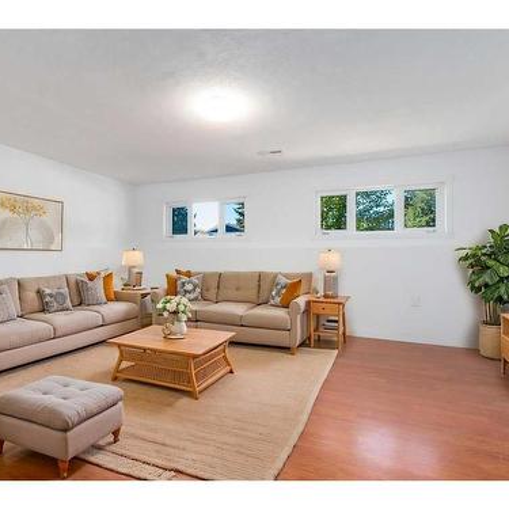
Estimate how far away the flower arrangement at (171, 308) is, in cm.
320.7
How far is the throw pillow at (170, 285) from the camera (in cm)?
508.6
